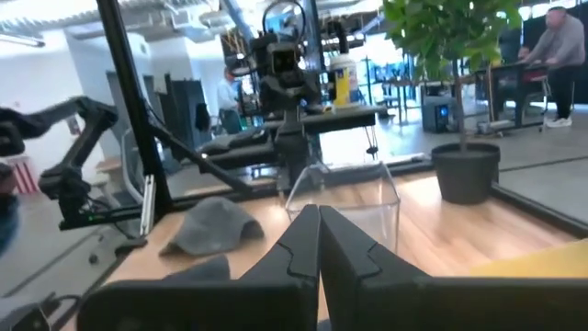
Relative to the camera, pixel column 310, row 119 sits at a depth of 112 cm.
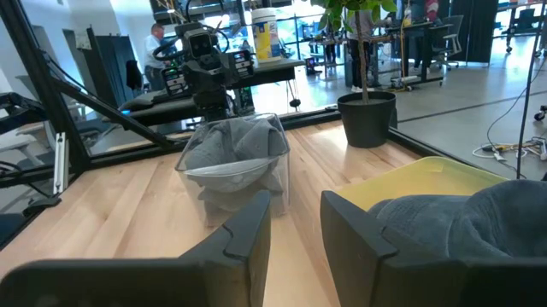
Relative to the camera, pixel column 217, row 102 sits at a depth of 70 cm.
